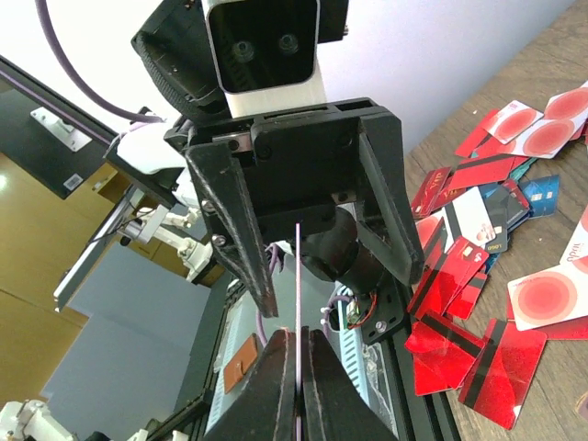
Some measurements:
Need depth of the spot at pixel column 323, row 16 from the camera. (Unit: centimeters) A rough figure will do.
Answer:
14 centimeters.
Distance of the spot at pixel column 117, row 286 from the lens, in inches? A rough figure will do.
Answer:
145 inches.
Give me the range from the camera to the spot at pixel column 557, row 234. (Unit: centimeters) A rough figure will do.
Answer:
35 centimeters.
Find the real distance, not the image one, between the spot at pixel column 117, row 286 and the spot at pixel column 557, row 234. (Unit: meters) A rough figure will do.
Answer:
3.99 meters.
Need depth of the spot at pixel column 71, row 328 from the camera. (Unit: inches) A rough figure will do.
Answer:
125 inches.
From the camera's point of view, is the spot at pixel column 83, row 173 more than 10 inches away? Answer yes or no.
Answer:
Yes.
